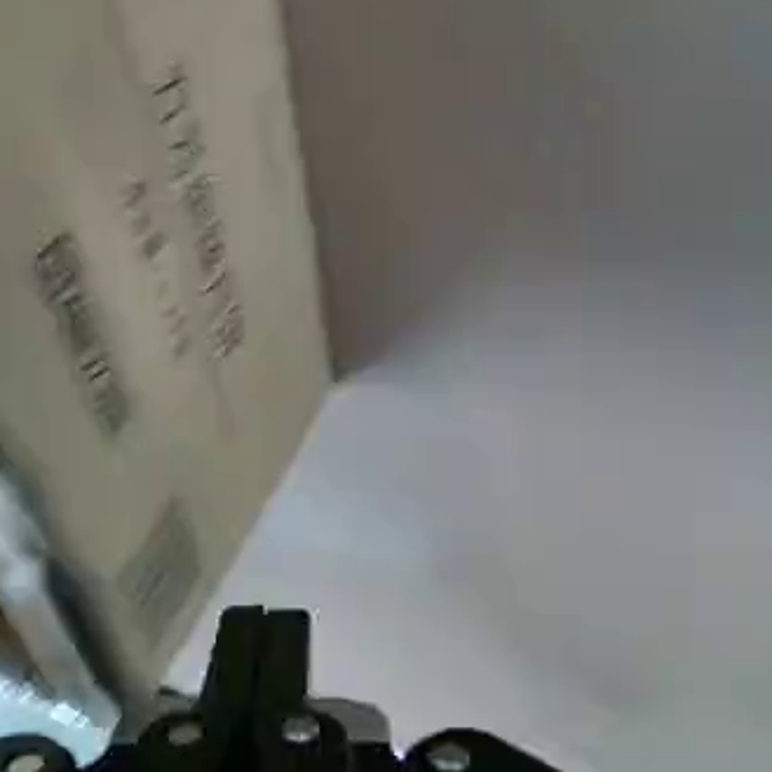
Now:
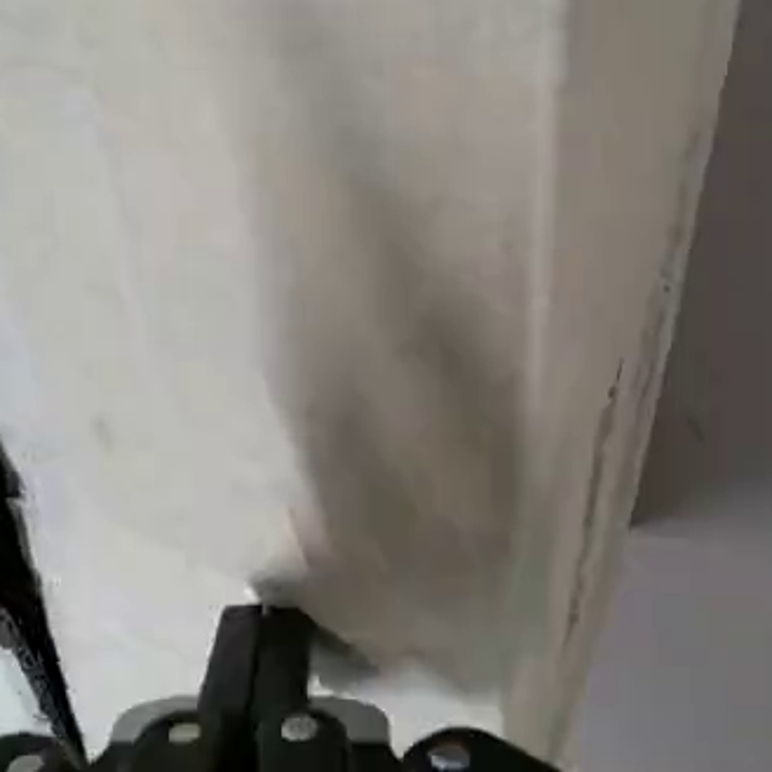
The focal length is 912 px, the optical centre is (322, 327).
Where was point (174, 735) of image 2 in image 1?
on the gripper
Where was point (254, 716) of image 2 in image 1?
on the gripper
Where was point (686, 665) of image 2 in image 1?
[357, 475]
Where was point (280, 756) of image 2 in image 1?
on the gripper
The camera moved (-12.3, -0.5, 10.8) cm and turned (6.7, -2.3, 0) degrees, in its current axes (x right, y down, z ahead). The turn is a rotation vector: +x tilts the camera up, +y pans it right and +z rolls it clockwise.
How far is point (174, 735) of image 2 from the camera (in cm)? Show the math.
Same point in image 1: it moves with the camera, so can't triangulate
Depth ≈ 10.7 cm
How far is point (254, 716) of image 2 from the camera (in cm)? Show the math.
Same point in image 1: it moves with the camera, so can't triangulate
Depth ≈ 11.8 cm
